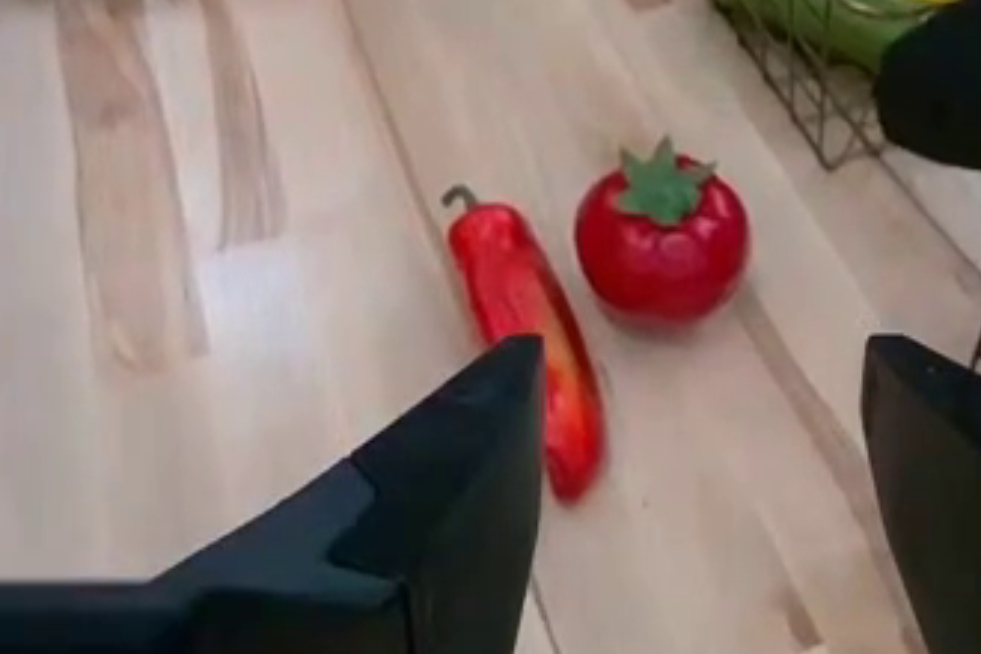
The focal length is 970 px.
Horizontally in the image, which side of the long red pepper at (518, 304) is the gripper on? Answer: right
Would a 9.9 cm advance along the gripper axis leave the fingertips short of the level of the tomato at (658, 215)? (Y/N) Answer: Y
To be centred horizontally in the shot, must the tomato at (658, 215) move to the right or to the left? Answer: left
